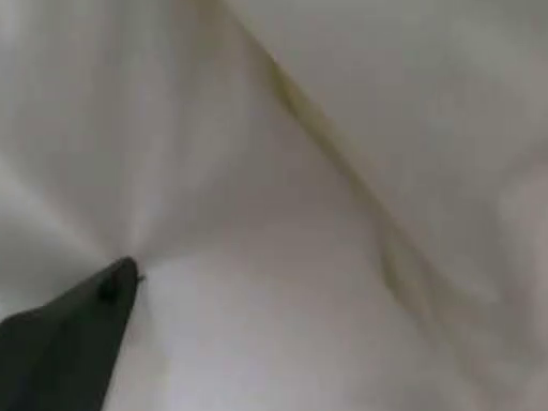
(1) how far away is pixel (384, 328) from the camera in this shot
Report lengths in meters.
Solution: 0.140m
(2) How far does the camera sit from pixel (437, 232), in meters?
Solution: 0.135m
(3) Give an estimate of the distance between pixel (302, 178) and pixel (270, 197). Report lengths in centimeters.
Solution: 0.9cm
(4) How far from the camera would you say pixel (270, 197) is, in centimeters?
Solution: 13.4cm
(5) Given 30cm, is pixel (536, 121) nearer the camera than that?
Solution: yes
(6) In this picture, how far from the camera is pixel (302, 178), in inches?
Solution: 5.3in
